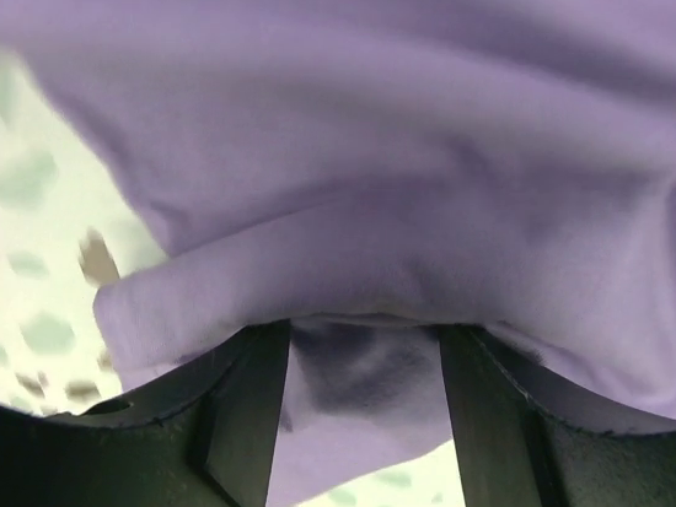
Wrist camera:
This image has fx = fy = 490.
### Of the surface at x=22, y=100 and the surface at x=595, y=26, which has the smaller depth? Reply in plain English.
The nearer to the camera, of the surface at x=22, y=100 and the surface at x=595, y=26, is the surface at x=595, y=26.

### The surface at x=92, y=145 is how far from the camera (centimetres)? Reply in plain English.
The camera is separated from the surface at x=92, y=145 by 12.9 cm.

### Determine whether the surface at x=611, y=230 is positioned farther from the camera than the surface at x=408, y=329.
no

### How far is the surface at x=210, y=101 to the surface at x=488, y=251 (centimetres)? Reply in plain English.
The distance separating the surface at x=210, y=101 and the surface at x=488, y=251 is roughly 7.9 cm.

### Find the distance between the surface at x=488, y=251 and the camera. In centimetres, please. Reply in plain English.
Judging by eye, the surface at x=488, y=251 is 12.5 cm from the camera.

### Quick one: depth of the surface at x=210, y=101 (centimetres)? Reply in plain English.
From the viewpoint of this photo, the surface at x=210, y=101 is 11.6 cm away.

